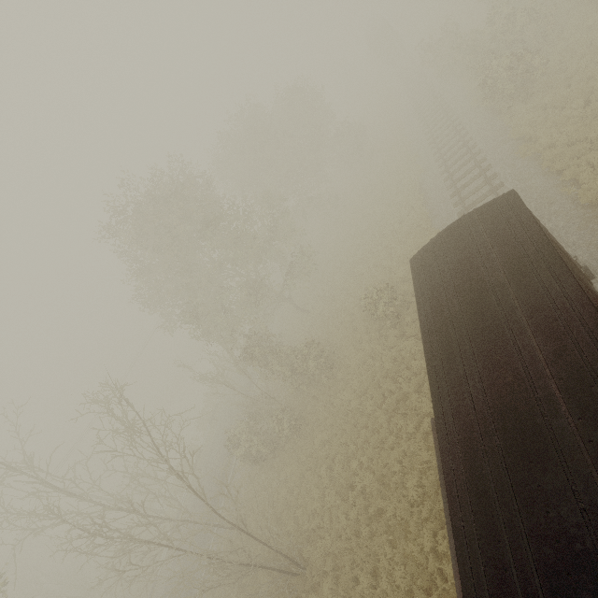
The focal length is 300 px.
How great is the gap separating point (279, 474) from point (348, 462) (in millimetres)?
6267

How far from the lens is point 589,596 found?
3.70m

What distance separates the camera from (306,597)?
13422 mm

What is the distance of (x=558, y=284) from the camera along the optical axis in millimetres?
5953

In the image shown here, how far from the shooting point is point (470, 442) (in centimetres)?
578

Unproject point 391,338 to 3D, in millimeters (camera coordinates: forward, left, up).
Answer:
(16719, -5198, -2220)

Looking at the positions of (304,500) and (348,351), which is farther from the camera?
(348,351)

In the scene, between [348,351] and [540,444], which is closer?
[540,444]

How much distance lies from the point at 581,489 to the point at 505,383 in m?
1.83

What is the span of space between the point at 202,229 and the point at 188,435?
34644 millimetres

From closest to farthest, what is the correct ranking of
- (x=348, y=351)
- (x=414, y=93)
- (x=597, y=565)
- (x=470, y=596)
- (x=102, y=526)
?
(x=597, y=565) → (x=470, y=596) → (x=102, y=526) → (x=348, y=351) → (x=414, y=93)

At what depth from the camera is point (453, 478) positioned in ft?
19.0

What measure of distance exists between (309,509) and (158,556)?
22894 millimetres

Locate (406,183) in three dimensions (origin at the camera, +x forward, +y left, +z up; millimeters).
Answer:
(24375, -8798, 9407)

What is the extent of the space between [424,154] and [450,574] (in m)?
25.4

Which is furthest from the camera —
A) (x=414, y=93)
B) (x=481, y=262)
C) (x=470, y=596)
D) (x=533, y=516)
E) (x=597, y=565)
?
(x=414, y=93)

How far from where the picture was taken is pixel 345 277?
25562mm

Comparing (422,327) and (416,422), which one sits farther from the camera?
(416,422)

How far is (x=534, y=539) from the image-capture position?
434cm

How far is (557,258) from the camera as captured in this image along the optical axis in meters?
6.29

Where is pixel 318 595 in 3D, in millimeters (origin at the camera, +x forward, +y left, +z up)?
(13219, -847, -13115)

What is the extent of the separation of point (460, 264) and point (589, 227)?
7.09 metres
